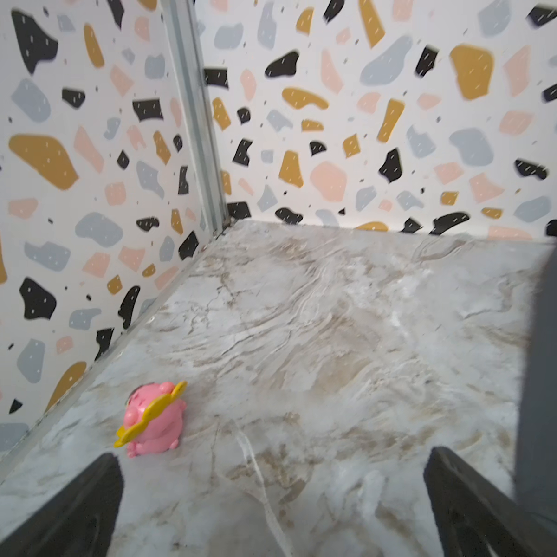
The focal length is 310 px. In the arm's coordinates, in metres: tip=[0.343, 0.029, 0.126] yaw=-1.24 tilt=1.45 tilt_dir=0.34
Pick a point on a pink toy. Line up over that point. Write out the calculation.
Pink toy: at (150, 432)
Where the gripper would land: below the image
Error right in the image: about -0.083 m
Error up in the image: about 0.073 m
Image right, in the arm's axes = (cos(yaw), sin(yaw)) = (cos(-1.24), sin(-1.24)) = (0.325, -0.946)
Image up, in the arm's axes = (-sin(yaw), cos(yaw)) = (0.946, 0.325)
Move = error right * image right + error up * image up = -0.083 * (0.325, -0.946) + 0.073 * (0.946, 0.325) = (0.042, 0.102) m
New position = tip + move = (0.343, 0.029) + (0.042, 0.102) = (0.385, 0.131) m
Length of the move = sqrt(0.042^2 + 0.102^2) = 0.110 m
Lined up before the move (within 0.02 m)? 0.110 >= 0.02, so no
